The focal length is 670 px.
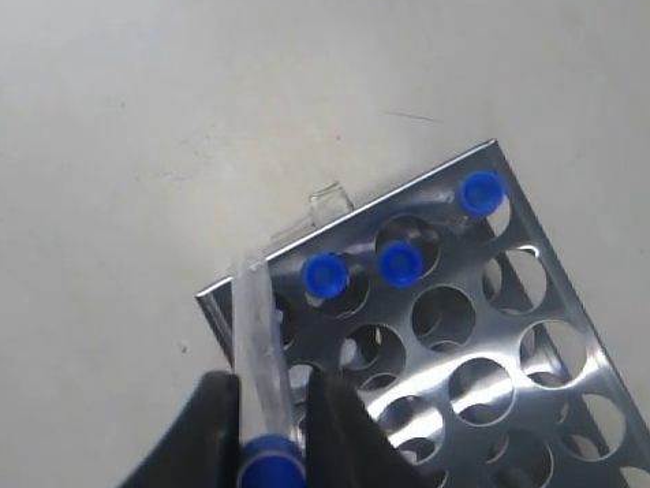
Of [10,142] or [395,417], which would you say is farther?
[10,142]

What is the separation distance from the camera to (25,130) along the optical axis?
0.939ft

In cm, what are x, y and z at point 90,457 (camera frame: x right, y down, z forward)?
(-10.0, 9.1, 28.3)

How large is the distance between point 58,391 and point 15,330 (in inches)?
1.26

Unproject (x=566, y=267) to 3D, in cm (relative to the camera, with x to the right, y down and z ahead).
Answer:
(10.9, 1.1, 31.7)

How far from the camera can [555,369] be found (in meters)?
0.22

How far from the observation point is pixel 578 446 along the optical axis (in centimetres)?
22.5

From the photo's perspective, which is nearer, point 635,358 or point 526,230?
point 526,230

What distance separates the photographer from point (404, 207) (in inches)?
8.60

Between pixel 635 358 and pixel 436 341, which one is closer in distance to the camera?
pixel 436 341

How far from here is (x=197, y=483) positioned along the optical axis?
0.08m

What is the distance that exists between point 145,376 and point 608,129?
0.778 feet

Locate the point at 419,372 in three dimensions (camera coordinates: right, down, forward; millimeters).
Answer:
(30, 41, 218)

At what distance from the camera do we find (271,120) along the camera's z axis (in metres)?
0.30

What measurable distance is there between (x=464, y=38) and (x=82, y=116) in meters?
0.18

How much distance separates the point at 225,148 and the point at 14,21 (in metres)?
0.11

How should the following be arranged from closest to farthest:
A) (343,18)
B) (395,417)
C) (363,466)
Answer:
(363,466)
(395,417)
(343,18)

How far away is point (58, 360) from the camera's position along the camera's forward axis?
28.4 cm

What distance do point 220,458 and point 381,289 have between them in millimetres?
134

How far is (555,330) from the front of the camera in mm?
223

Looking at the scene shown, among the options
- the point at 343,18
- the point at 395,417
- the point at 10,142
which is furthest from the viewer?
the point at 343,18

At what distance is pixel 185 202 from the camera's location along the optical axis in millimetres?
294

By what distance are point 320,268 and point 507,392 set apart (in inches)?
3.28
